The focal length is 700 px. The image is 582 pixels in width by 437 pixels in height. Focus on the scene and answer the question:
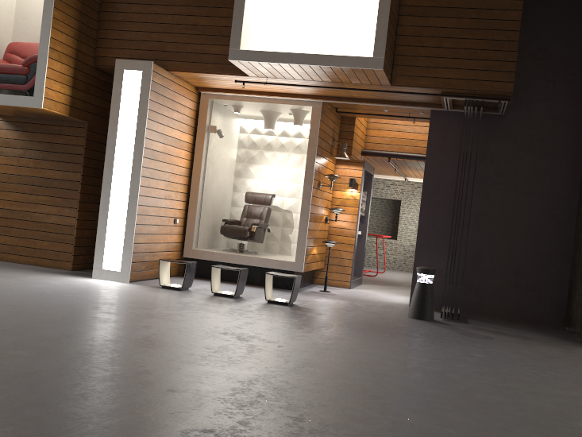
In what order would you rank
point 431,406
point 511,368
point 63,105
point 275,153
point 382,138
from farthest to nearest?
point 382,138
point 275,153
point 63,105
point 511,368
point 431,406

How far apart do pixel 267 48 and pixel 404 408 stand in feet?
22.4

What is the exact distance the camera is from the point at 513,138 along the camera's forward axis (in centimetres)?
1041

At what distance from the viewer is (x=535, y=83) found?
10359mm

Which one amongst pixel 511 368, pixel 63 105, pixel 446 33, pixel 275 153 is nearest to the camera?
pixel 511 368

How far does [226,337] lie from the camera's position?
638 centimetres

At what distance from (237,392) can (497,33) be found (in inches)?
260

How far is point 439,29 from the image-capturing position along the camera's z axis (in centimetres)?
934

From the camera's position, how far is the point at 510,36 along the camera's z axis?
9110 mm

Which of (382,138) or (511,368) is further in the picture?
(382,138)

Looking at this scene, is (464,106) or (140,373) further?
(464,106)

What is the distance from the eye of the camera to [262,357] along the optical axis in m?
5.66

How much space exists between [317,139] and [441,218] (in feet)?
7.45

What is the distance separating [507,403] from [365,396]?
1.07 metres

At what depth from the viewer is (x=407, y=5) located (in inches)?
372

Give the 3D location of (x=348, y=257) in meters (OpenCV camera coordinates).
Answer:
(1.02, 0.70, 12.56)

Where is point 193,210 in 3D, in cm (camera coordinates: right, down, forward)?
(-158, -13, 1145)

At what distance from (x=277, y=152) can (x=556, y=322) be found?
563 centimetres

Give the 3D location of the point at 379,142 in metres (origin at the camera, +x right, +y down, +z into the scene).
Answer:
(1.76, -1.50, 13.88)

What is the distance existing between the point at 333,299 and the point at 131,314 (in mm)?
4057

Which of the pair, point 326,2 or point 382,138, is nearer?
point 326,2

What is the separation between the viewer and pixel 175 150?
35.6ft

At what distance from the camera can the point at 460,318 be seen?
988cm
